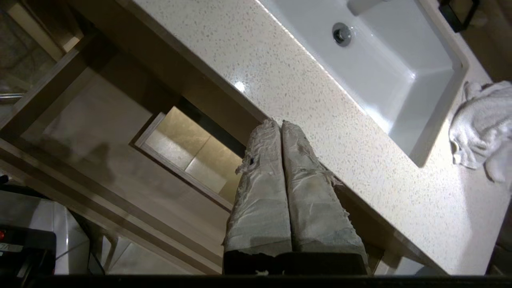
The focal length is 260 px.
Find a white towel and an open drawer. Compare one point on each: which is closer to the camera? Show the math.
White towel: at (484, 125), depth ≈ 50.6 cm
Open drawer: at (93, 132), depth ≈ 72.4 cm
Compare the depths: 50.6 < 72.4
Closer: white towel
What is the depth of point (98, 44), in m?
0.684
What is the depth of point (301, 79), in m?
0.381
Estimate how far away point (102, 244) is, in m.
0.942
